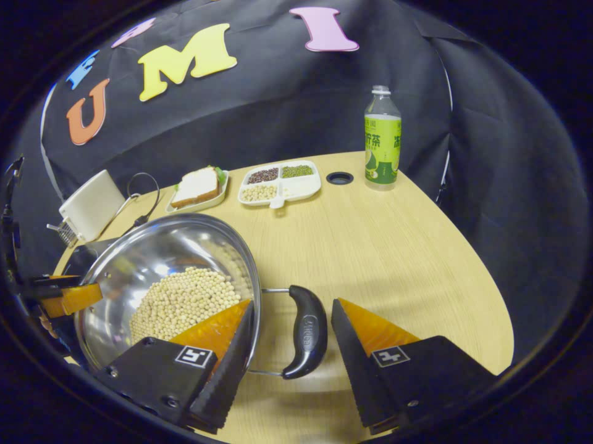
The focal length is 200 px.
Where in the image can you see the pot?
(167, 253)

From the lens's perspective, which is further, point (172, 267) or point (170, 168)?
point (170, 168)

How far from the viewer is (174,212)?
35.1cm

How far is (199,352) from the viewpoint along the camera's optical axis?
6.2 cm

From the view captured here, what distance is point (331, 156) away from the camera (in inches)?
18.94

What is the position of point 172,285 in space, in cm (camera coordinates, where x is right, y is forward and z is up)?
(-16.0, 20.8, -9.2)

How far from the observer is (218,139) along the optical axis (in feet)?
1.795

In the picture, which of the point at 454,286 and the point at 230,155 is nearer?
the point at 454,286

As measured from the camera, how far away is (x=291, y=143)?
59.3 cm

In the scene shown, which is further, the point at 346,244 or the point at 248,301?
the point at 346,244

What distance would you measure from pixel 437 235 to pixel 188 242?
1.085ft

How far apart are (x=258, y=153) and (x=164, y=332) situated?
1.973ft

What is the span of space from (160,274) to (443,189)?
1.010 m

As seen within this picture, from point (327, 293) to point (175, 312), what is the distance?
17.7 centimetres

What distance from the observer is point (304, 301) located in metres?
0.123

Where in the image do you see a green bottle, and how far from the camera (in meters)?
(383, 138), 0.265 meters

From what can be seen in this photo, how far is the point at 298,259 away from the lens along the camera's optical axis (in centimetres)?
23.9

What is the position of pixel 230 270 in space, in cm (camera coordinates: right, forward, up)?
(-7.3, 20.5, -6.1)

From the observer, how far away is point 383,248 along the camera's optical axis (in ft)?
0.754
